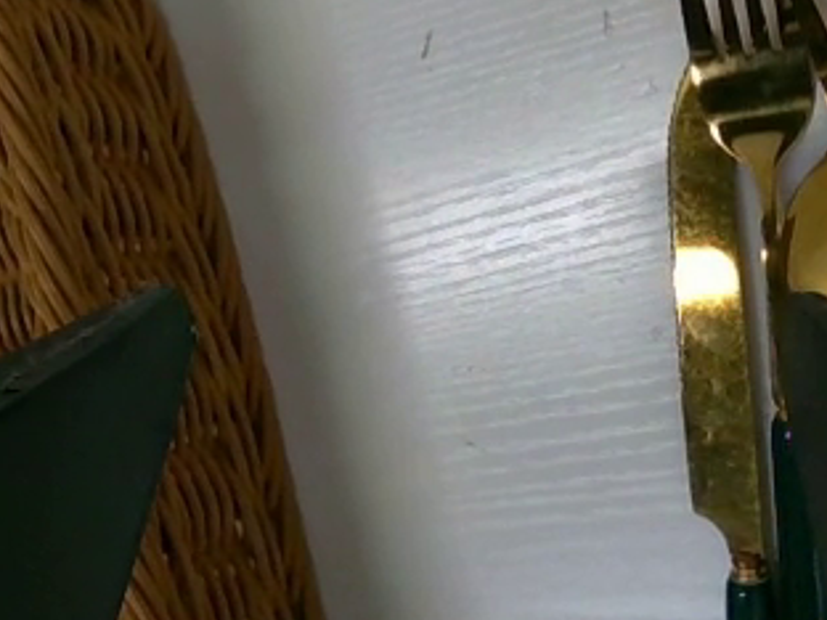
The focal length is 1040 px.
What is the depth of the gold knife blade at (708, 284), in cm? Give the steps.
Physical span ~ 10.3 cm
Opposite edges: (685, 75), (738, 555)
Span in pixels = sqrt((738 - 685)**2 + (555 - 75)**2) = 483 px
Depth = focal length * physical span / span in pixels = 1040 * 10.3 / 483 = 22.2 cm
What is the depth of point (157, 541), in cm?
23.4
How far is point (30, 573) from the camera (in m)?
0.10
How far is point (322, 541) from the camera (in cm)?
27.8
